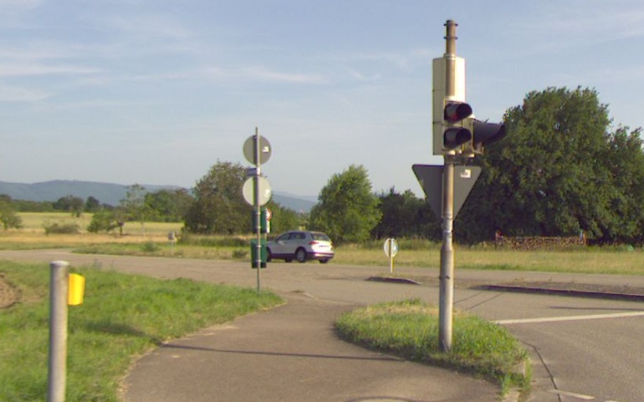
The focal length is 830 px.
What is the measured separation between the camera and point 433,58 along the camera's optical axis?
9772 mm

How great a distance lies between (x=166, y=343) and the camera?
1104 centimetres

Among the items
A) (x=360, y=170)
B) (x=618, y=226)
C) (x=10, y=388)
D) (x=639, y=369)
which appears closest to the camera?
(x=10, y=388)

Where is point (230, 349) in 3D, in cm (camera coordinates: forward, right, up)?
(1052, -110, -178)

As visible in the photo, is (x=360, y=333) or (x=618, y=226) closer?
(x=360, y=333)

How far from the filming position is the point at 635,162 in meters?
75.0

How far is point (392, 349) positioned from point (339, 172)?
60656 mm

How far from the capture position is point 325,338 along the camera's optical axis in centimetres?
1148

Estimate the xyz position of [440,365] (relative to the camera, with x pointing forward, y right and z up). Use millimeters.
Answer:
(8998, 1315, -1742)

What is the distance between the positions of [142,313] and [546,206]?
6437 centimetres

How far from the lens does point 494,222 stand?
78.1 meters

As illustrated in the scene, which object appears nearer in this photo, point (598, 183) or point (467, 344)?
point (467, 344)

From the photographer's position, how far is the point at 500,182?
75.0 m

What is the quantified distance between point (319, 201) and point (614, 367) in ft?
200

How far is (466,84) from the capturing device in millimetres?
9797

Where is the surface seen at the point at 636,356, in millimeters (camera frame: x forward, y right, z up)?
(9696, 3863, -1829)

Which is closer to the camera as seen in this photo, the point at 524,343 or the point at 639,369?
the point at 639,369

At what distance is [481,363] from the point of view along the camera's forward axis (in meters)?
8.61

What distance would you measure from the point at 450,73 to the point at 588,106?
71.8 metres

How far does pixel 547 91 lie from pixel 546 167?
7.36 metres

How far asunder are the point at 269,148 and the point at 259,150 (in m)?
0.23

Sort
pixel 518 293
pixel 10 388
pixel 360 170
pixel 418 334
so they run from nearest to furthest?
pixel 10 388
pixel 418 334
pixel 518 293
pixel 360 170

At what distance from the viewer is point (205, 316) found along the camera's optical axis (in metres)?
13.5
